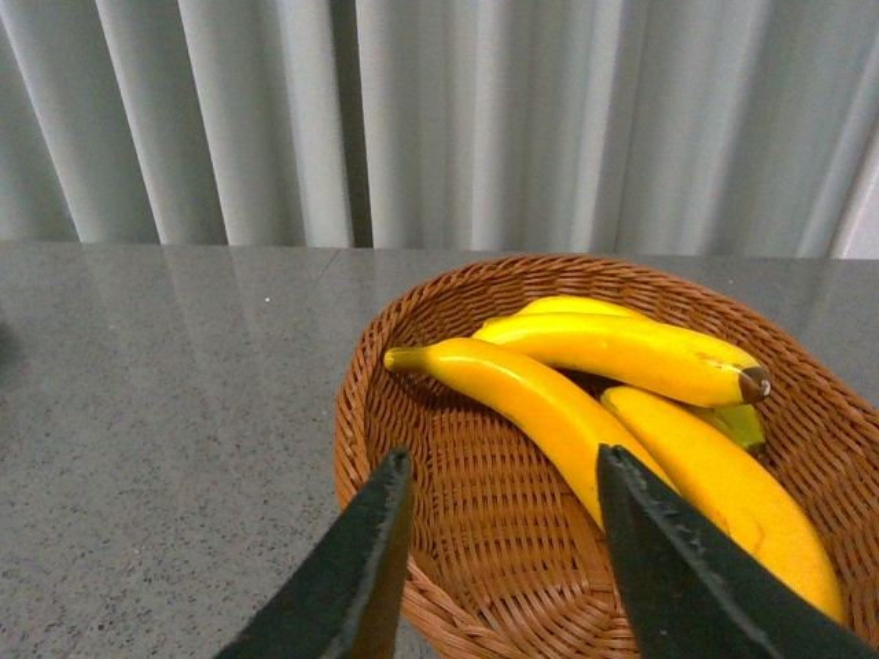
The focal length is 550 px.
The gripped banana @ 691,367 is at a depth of 277mm.
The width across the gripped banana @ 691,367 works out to 37mm.
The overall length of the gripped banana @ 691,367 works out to 162mm.
